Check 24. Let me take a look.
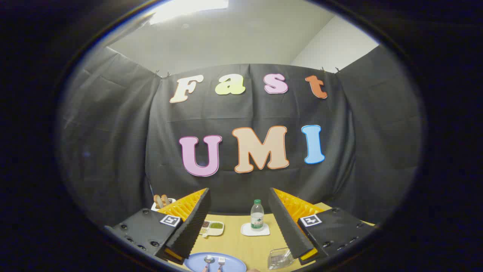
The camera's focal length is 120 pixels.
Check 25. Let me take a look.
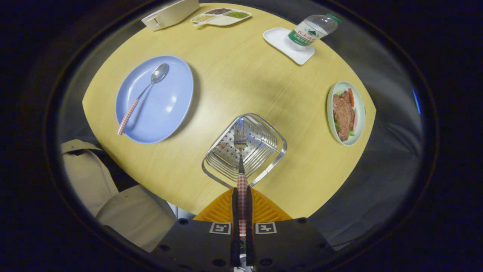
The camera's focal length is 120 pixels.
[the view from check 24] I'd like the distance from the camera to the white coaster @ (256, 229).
16.9 in
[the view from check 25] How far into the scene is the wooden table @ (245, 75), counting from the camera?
8.9 in
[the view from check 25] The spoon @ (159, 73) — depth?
7.3 in
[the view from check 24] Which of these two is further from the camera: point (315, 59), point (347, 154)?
point (315, 59)
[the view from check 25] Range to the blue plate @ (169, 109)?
8.4 in
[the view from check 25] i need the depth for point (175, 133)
9.3 in
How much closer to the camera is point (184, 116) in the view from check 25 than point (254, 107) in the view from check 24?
24.3 in
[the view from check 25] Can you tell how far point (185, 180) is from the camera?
10.2 in
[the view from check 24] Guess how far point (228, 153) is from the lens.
29.8 in
